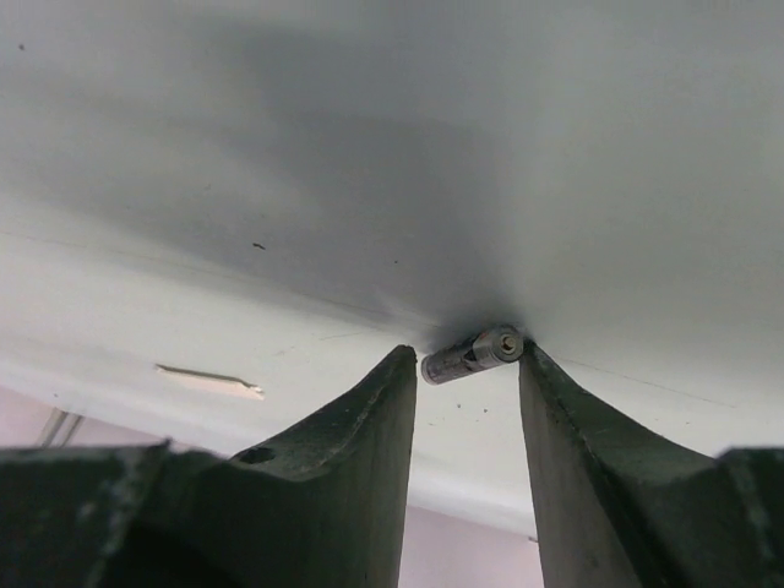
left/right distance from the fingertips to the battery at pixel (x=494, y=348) 0.7 centimeters to the right.
